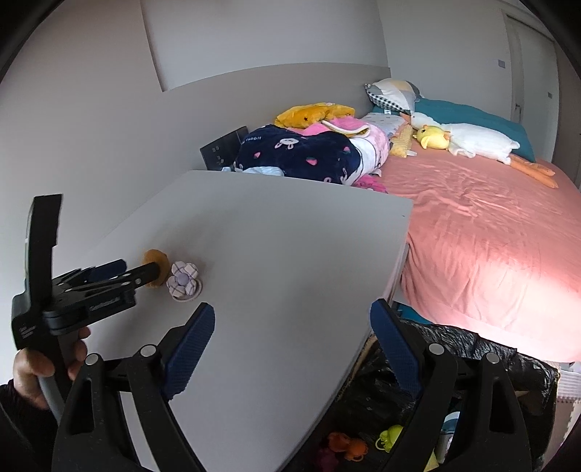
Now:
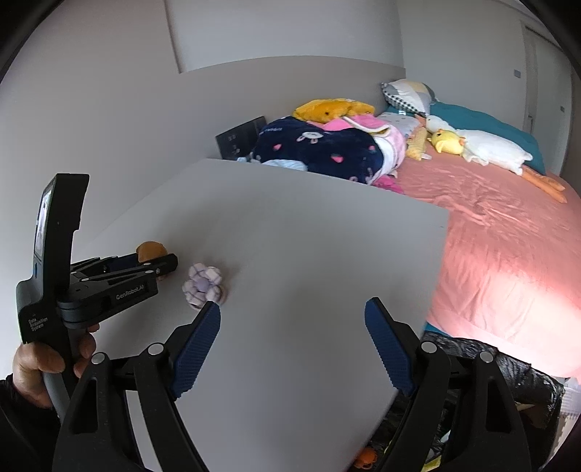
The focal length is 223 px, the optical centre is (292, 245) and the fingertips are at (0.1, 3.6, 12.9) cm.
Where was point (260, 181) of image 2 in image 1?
[241, 188]
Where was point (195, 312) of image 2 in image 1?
[188, 314]
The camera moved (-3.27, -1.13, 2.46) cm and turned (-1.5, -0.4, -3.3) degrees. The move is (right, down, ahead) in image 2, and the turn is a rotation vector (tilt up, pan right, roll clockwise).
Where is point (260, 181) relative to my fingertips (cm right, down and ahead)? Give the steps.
In image 1: (241, 188)
Lens distortion: too large to triangulate
Depth by eye ≈ 32.6 cm
Right of the camera ≈ -4.8 cm
Down from the camera ≈ -9.7 cm
Offset = (right, down, depth) - fingertips = (-4.8, -9.7, 32.6) - (0.1, 3.6, 12.9) = (-4.9, -13.3, 19.7) cm
Between the fingers? no
